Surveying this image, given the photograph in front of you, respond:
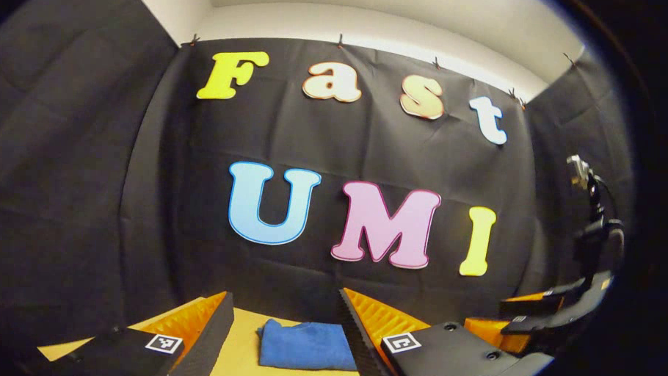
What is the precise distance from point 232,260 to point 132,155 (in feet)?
2.24

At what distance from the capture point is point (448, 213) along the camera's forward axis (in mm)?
802

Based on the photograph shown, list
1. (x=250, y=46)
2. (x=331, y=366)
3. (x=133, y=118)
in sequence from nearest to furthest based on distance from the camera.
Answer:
(x=331, y=366) < (x=133, y=118) < (x=250, y=46)

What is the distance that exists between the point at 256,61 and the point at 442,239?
45.51 inches

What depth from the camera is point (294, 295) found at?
2.468 feet

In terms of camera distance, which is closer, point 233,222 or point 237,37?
point 233,222

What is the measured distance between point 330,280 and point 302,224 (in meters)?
0.25

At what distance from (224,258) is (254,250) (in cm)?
13.1

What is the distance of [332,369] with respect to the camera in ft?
1.43

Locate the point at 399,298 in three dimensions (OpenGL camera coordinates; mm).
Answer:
(260, -445, -749)

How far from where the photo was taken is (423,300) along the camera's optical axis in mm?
746

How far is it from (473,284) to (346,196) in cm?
67.3

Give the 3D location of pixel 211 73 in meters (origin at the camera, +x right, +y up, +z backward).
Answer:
(-0.560, 0.645, -0.900)

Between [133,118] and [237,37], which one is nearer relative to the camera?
[133,118]

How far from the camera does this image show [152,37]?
0.70 metres

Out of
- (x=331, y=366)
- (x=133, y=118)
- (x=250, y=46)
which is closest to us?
(x=331, y=366)

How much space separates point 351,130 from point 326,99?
0.18m

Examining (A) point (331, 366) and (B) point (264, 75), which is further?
(B) point (264, 75)

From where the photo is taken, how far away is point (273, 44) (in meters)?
0.94

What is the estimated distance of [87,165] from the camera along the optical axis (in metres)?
0.50

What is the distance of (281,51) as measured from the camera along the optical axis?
93.0 centimetres

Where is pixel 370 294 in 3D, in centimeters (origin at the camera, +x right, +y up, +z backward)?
(14.7, -42.2, -75.6)

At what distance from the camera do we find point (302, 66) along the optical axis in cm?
90.9
